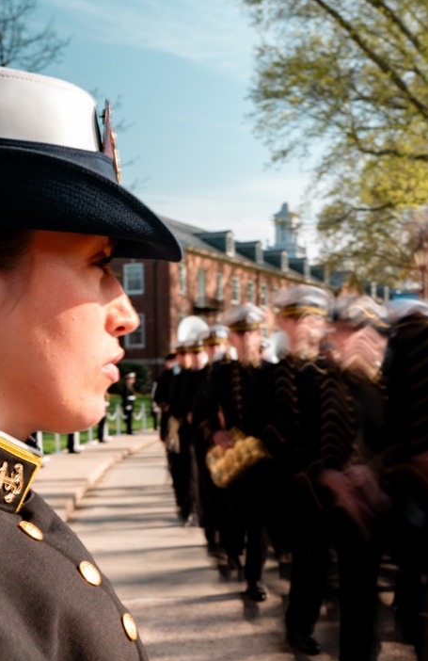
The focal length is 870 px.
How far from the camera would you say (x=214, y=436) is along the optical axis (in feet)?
26.6

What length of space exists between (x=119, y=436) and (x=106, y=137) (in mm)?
25716

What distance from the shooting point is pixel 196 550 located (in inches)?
364

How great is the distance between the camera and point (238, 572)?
8.14 meters

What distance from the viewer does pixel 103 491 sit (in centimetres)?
1373

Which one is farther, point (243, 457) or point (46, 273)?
point (243, 457)

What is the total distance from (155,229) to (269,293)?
60783 millimetres

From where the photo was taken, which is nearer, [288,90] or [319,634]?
[319,634]

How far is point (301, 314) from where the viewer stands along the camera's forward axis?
257 inches

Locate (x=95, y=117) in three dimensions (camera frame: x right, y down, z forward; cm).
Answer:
(-17, -30, 128)

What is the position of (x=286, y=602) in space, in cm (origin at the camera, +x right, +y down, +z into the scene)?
(60, 224, 696)

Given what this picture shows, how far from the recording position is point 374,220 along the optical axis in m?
17.9

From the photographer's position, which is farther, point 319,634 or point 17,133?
point 319,634

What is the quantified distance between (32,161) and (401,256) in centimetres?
1767

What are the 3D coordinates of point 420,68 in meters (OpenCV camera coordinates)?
(3.64, -4.56, 16.04)

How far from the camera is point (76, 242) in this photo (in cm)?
113

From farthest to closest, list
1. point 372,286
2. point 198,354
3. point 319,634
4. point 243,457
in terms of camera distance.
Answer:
point 372,286 → point 198,354 → point 243,457 → point 319,634

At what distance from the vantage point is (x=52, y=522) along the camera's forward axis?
3.99 ft

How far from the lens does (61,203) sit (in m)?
1.06

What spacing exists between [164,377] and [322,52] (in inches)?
269

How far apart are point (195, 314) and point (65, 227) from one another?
43.6 ft

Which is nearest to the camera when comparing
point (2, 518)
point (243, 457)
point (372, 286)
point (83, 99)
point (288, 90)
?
point (2, 518)

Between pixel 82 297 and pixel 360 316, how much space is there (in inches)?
173
